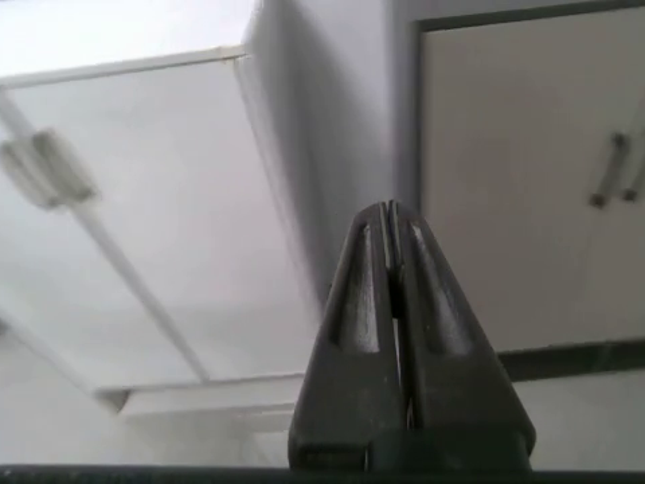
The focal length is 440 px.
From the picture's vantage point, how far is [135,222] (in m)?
0.628

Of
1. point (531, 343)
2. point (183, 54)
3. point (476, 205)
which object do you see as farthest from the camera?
point (531, 343)

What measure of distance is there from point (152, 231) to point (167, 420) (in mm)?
595

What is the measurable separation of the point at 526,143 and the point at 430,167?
13.6 cm

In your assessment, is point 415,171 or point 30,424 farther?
point 30,424

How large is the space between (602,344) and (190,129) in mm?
1074

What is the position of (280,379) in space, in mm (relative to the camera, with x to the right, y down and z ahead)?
(-100, 326, 1054)

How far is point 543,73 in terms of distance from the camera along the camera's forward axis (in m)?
0.512

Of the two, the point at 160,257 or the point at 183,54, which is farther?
the point at 160,257

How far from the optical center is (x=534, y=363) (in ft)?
3.414

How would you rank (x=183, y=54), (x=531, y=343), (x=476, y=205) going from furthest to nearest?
(x=531, y=343) → (x=476, y=205) → (x=183, y=54)

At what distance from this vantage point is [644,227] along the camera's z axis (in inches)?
29.07

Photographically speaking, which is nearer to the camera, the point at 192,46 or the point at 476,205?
the point at 192,46

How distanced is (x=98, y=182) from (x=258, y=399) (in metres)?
0.655

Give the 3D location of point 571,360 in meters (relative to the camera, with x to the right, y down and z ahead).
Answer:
(0.612, 0.293, 1.033)

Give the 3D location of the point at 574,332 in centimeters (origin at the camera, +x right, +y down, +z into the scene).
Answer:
(59.9, 21.6, 99.9)

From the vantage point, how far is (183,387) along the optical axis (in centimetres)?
107.0

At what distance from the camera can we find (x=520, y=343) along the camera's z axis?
1014mm

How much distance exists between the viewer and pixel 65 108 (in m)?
0.500

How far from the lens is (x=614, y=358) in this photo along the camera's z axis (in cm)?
103.5

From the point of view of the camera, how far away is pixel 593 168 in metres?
0.628

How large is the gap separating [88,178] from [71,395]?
775 mm

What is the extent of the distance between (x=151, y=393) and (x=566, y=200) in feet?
3.239
